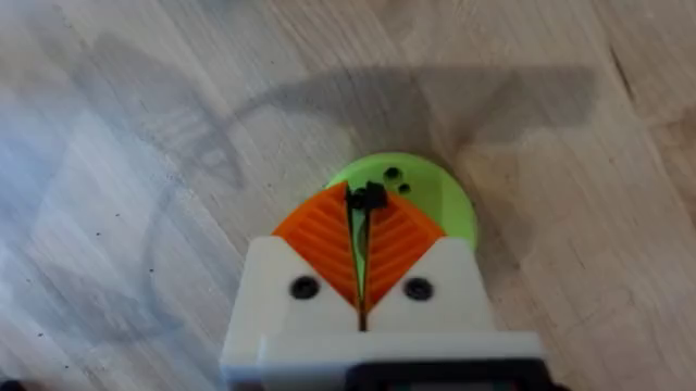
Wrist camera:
In the real scene, point (58, 124) and point (476, 50) are separated by 9.3 inches, point to point.
The depth at point (381, 135) is 8.8 inches.
The estimated depth of point (492, 126) from the camera is 8.8 inches.
